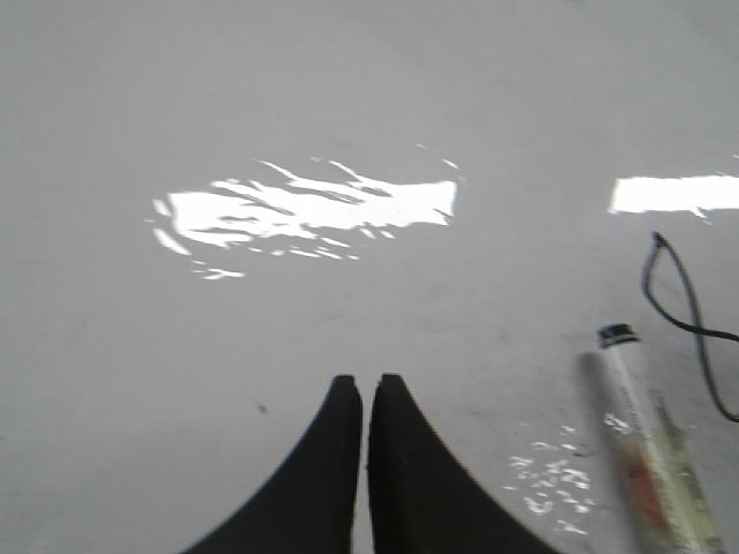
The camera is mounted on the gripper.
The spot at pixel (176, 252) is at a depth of 20.9 cm.
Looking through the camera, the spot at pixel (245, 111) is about 24.5 cm away.
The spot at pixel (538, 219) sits 28.0 cm from the camera.
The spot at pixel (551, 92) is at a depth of 32.1 cm.
